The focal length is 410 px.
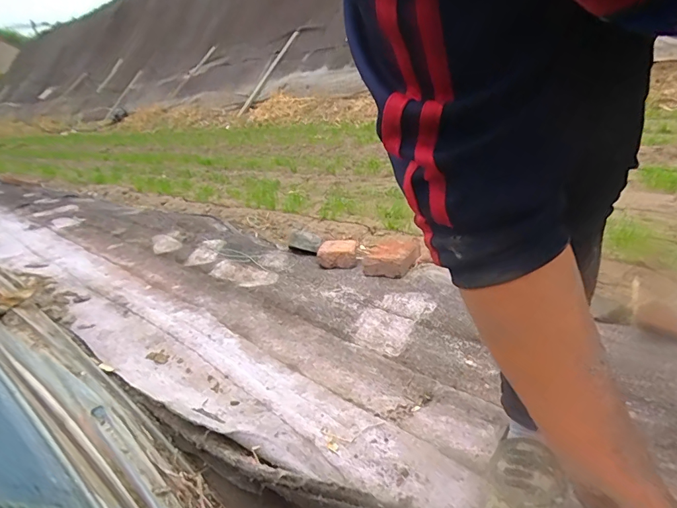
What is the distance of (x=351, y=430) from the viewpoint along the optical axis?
644mm

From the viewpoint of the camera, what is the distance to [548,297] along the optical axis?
0.280m

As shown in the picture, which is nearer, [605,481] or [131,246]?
[605,481]

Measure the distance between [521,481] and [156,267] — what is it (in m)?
1.257

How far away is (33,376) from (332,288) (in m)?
0.666

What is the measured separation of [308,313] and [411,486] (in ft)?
1.759

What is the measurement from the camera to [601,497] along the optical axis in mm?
280

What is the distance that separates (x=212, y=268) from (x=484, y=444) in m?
1.015

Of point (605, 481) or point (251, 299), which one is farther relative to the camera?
point (251, 299)

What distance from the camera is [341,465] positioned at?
576 mm

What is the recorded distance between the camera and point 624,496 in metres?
0.270

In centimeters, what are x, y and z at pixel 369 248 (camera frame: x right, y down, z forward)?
(13.2, -2.4, 172.0)

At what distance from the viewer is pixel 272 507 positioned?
0.525m

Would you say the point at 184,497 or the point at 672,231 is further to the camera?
the point at 672,231

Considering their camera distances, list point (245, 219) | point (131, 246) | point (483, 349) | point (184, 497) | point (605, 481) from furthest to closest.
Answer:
point (245, 219), point (131, 246), point (483, 349), point (184, 497), point (605, 481)

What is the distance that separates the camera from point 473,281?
10.89 inches

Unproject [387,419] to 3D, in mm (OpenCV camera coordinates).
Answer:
(80, 268, 664)

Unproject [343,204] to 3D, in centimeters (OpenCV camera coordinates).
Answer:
(2.8, -27.6, 230.1)

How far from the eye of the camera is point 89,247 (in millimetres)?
1632

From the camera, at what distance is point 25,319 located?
100.2 cm

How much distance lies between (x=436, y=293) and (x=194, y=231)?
116.2 centimetres

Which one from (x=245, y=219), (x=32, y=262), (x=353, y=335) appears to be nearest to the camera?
(x=353, y=335)

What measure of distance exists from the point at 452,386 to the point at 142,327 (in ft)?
2.397
